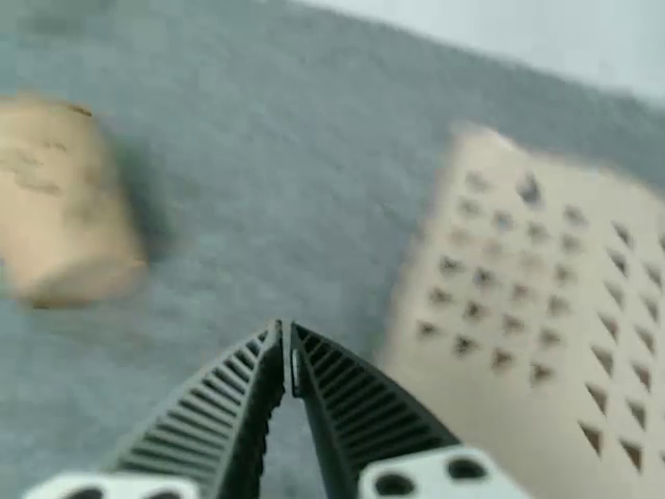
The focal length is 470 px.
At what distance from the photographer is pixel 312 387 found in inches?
3.91

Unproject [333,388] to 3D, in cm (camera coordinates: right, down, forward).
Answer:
(0.2, 2.9, 9.7)

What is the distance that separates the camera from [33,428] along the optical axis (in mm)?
211

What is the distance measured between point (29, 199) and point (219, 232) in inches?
3.46

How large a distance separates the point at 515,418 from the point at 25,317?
0.768 feet

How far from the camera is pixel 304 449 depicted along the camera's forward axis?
21.5cm

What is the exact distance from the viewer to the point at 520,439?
215 millimetres

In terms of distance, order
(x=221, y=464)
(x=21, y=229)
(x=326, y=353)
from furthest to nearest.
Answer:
(x=21, y=229) > (x=326, y=353) > (x=221, y=464)

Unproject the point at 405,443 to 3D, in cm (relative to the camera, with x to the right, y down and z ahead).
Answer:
(1.4, 3.3, 7.9)

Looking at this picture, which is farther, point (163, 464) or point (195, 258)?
point (195, 258)

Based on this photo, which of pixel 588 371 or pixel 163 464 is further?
pixel 588 371

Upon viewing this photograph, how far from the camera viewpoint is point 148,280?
24.0cm

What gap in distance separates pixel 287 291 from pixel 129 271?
78mm

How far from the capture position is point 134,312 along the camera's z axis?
0.768 feet

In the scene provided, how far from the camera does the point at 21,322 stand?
0.733ft

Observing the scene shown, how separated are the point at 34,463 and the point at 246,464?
0.562ft

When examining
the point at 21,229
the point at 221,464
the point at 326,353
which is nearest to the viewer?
the point at 221,464

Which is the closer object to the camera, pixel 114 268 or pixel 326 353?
pixel 326 353

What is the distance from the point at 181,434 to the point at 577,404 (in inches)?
8.11

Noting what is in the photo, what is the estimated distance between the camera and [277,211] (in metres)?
0.262

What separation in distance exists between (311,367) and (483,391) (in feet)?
0.480

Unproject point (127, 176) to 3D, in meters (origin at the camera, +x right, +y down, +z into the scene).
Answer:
(-0.107, -0.038, 0.260)

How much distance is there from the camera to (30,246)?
20.1cm
